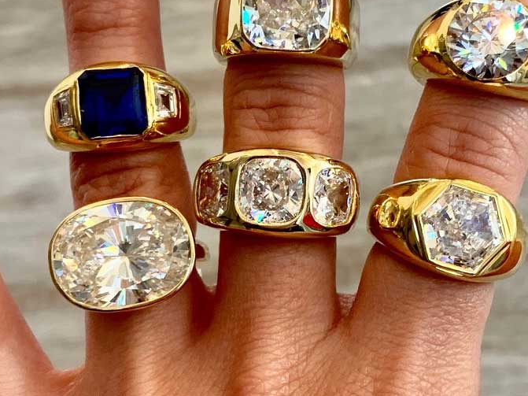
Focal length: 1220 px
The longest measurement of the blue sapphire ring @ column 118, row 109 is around 0.022 m.
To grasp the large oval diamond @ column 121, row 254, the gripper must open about 0.021 m.
